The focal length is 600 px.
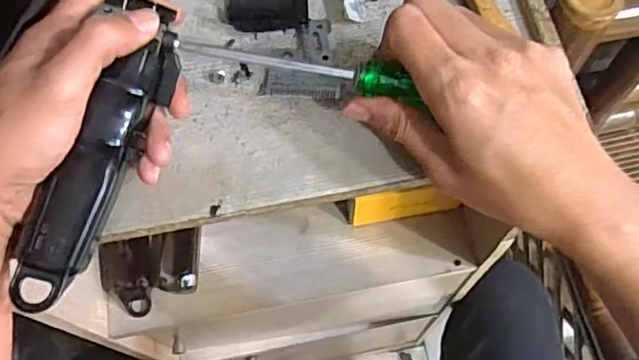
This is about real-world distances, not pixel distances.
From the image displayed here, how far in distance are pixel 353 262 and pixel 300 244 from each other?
58mm

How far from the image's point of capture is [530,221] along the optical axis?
0.974 ft

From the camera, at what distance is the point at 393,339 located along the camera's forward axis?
44.93 inches

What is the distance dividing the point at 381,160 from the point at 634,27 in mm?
516

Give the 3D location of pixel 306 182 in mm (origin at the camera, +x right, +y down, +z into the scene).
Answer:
(-8, 1, 352)

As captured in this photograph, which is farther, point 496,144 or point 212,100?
point 212,100

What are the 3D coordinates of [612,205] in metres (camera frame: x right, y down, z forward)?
(0.143, 0.012, 0.289)

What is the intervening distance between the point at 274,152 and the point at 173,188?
6.3 centimetres

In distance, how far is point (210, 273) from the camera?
614mm

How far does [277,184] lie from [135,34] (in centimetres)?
11.4

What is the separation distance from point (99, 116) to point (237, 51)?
0.100 metres

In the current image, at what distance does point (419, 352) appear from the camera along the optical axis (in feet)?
3.759

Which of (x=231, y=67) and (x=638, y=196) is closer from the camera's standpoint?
(x=638, y=196)

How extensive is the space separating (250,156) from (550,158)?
0.171 m

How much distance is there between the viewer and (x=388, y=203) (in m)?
0.583

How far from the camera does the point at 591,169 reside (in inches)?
11.40

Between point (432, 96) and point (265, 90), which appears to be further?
point (265, 90)

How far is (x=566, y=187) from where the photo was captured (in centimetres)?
28.4

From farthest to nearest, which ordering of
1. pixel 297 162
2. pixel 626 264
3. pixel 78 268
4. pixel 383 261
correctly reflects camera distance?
pixel 383 261, pixel 297 162, pixel 78 268, pixel 626 264

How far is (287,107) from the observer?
371 mm

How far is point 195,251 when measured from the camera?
59.9cm

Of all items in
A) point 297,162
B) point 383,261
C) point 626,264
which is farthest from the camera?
point 383,261

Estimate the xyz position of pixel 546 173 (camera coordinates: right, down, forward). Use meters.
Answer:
(0.108, -0.003, 0.283)
